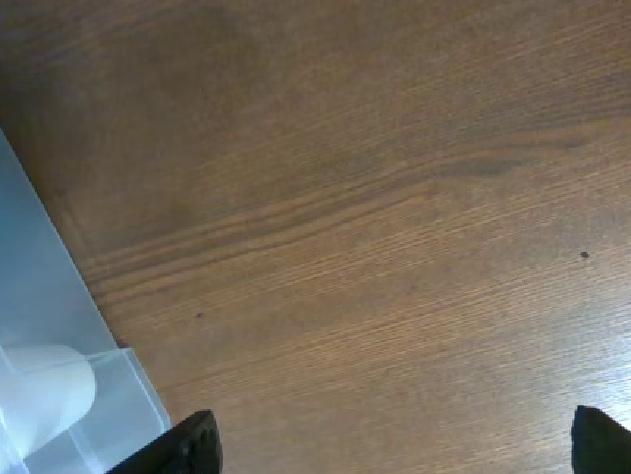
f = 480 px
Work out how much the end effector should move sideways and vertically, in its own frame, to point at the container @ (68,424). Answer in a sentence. Aligning the claw with the container @ (68,424) in the end effector's frame takes 21.3 centimeters left and 15.9 centimeters down.
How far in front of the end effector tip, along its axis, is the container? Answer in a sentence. Moving straight along its axis, the tool tip reaches the level of the container after 16.9 centimeters.
